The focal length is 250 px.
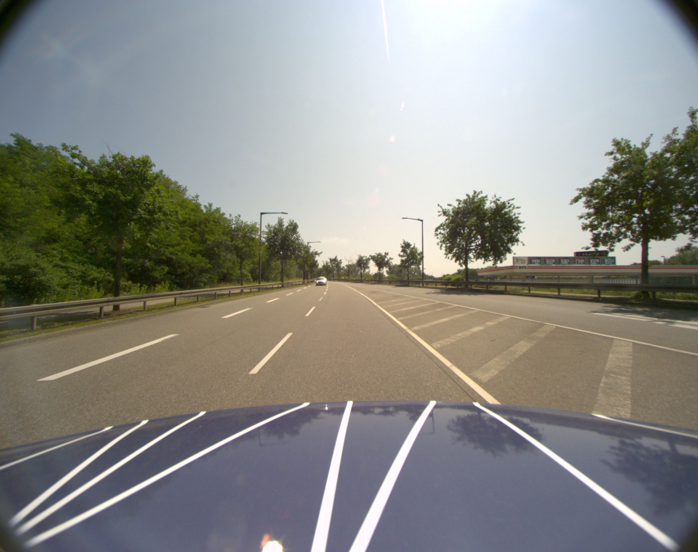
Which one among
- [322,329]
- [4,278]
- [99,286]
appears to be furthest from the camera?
[99,286]

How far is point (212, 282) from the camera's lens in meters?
25.2

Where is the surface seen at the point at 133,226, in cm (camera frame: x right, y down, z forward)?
(-1082, -259, 1223)

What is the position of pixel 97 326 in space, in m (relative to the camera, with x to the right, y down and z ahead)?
(-8.67, 1.63, 8.39)

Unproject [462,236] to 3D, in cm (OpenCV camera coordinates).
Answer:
(979, -366, 2135)

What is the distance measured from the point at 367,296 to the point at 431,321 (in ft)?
33.9

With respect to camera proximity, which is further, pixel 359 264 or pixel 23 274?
pixel 359 264

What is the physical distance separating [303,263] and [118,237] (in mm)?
34608

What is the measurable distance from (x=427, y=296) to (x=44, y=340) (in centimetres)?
1846

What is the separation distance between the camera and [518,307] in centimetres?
1174

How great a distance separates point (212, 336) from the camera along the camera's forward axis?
7.39 meters

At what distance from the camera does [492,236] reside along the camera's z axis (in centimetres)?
2036

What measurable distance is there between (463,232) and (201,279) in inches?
946

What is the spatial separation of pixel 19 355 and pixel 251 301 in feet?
39.0

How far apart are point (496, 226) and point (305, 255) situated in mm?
31022

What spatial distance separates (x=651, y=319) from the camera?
26.1 feet

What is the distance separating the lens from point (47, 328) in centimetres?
810

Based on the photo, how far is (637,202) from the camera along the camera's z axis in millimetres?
10619

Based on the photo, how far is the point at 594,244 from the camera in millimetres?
12726

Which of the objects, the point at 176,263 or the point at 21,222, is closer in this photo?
the point at 21,222

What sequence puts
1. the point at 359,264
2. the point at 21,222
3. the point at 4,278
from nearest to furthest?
the point at 4,278 < the point at 21,222 < the point at 359,264

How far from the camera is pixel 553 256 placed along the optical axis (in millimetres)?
29538

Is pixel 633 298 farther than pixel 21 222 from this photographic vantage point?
No
